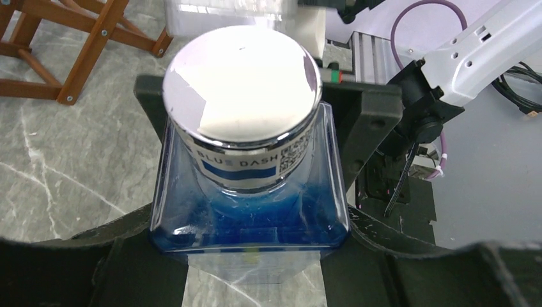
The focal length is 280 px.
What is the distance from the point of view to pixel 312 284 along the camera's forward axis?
335 mm

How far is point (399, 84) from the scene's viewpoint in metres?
0.350

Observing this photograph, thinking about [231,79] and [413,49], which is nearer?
[231,79]

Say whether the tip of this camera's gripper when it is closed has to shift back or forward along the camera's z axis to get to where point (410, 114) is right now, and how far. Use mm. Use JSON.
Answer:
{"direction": "forward", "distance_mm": 191}

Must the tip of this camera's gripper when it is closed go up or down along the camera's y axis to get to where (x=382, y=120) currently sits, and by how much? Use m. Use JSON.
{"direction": "up", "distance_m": 0.034}

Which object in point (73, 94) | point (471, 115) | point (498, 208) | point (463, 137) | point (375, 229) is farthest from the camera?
point (471, 115)

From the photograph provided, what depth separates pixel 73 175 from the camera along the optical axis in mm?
343

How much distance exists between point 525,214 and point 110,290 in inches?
23.85

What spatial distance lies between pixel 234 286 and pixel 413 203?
0.287 m

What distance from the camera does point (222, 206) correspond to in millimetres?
80

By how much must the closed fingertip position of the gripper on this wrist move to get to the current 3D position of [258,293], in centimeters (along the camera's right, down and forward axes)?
(-0.8, 14.3, 17.0)

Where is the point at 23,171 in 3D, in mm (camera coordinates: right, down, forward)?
(-301, 20, 334)

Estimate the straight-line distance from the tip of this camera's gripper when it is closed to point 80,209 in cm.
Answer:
28.6

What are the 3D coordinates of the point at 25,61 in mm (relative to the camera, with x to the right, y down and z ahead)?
(-353, -136, 394)

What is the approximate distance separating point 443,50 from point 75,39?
539 mm

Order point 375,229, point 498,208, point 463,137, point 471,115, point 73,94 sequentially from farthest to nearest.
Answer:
point 471,115 → point 463,137 → point 498,208 → point 73,94 → point 375,229

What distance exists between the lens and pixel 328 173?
0.285 feet

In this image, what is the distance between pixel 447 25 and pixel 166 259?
69.2cm

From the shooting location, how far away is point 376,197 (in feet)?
1.323

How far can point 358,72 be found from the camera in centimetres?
54.4

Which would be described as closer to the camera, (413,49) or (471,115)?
(471,115)

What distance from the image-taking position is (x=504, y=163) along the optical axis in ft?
1.646

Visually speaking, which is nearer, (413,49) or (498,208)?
(498,208)

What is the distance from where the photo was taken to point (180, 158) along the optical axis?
8.6 centimetres

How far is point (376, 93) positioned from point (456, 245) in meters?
0.378

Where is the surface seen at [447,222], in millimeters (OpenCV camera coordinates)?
(268, 102, 412)

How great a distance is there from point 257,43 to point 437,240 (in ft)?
1.426
